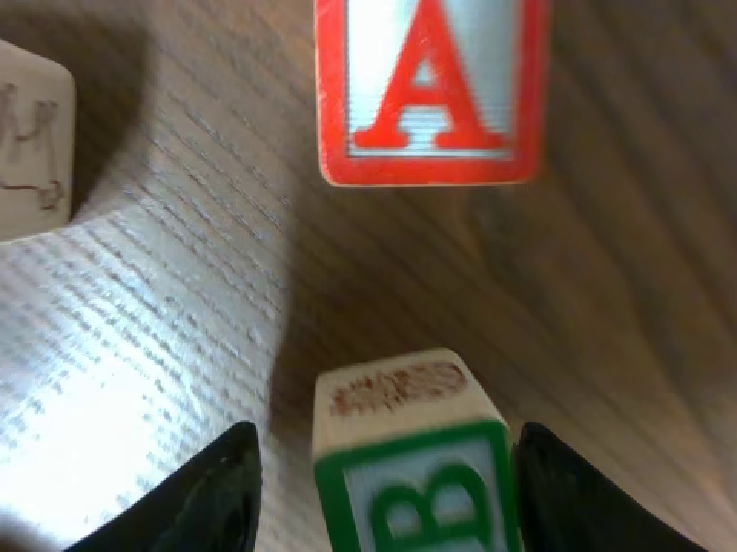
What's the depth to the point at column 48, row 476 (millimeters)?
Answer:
It's 102 millimeters away.
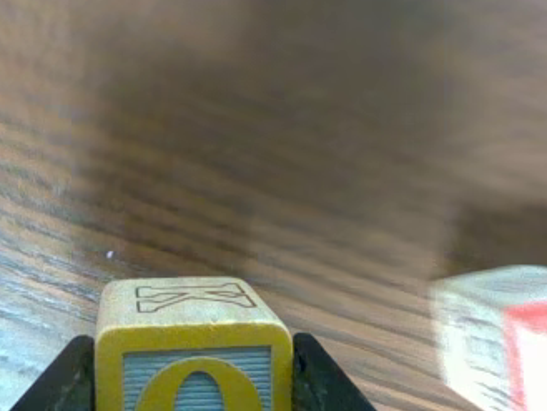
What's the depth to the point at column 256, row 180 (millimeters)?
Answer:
It's 142 millimeters away.
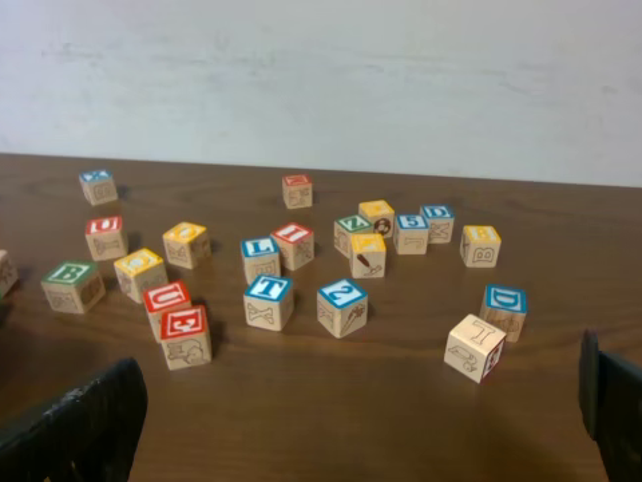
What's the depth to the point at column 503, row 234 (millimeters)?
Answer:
It's 466 millimeters away.
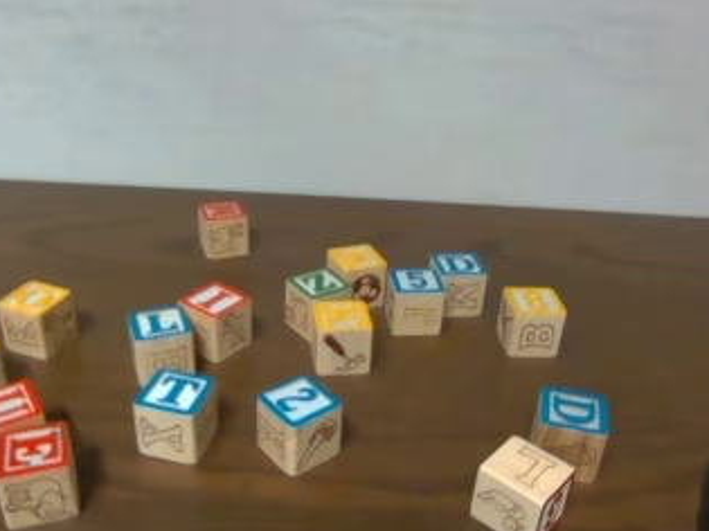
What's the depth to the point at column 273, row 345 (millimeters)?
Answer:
It's 425 millimeters away.
